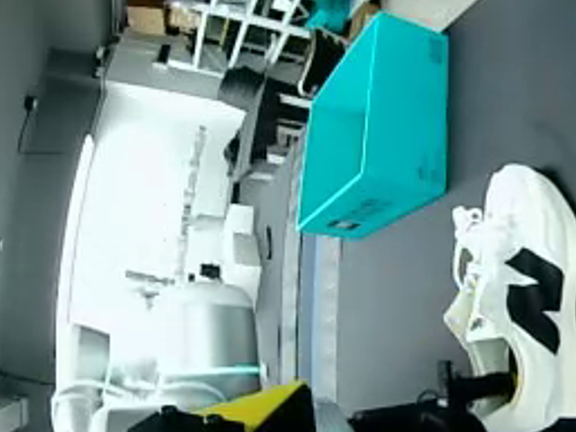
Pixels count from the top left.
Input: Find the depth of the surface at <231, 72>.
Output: 480.8 cm
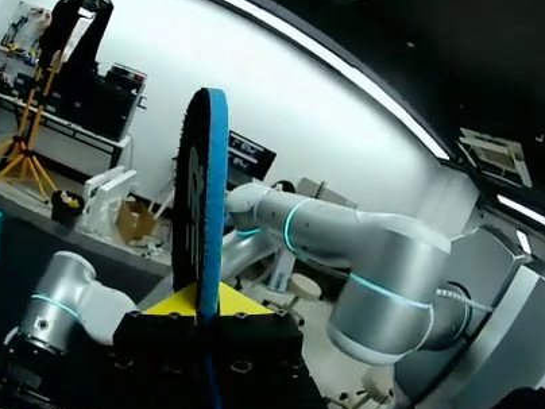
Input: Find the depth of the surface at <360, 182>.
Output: 393.5 cm
